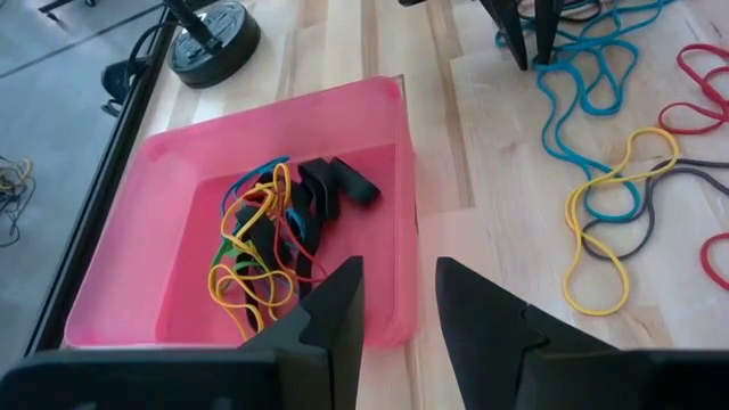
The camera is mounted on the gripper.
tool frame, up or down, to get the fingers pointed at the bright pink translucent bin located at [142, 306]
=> Down
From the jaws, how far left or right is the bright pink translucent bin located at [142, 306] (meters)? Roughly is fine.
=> Left 0.20 meters
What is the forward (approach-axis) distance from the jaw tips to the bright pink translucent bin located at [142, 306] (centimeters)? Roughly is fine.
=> Around 17 centimeters
